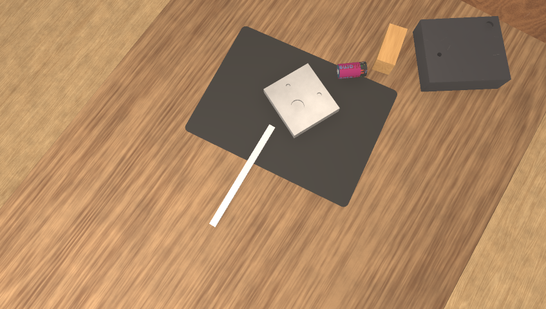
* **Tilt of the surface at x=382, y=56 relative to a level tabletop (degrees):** 1 degree
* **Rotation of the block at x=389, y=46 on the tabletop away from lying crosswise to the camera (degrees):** 68 degrees
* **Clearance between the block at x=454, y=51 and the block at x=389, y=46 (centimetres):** 3.0 cm
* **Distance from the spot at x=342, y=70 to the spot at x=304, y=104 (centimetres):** 11.1 cm
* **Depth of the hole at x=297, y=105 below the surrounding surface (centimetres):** 0.5 cm
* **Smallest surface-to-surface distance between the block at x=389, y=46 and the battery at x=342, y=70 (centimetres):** 1.9 cm
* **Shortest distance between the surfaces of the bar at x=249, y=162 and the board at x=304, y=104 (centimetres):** 2.3 cm
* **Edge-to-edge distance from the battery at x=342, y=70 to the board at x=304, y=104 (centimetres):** 4.0 cm
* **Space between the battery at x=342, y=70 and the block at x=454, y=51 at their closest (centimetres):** 12.2 cm
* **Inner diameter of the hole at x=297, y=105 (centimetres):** 2.9 cm
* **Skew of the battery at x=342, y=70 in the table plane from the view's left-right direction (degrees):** 5 degrees
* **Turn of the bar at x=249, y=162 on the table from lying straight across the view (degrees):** 60 degrees
